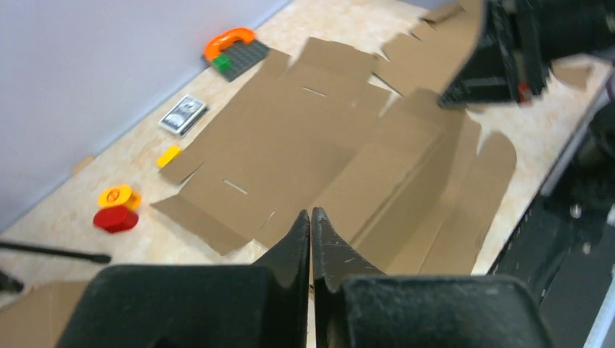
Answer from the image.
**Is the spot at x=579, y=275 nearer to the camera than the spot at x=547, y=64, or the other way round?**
spot at x=547, y=64

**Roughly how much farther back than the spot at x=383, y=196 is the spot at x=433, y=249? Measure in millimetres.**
152

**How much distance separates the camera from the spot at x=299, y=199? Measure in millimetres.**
526

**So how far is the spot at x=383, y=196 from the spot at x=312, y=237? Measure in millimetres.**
205

